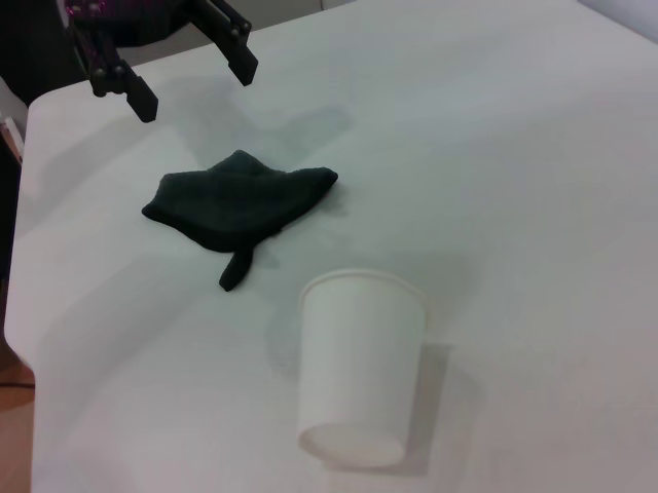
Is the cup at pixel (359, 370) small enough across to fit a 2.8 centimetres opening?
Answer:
no
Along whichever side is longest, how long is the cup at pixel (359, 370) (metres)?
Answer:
0.102 metres
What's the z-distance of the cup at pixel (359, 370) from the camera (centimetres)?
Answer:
30.3 centimetres
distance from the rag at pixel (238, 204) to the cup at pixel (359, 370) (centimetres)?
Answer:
22.9 centimetres
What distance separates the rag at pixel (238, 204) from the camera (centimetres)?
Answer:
49.3 centimetres
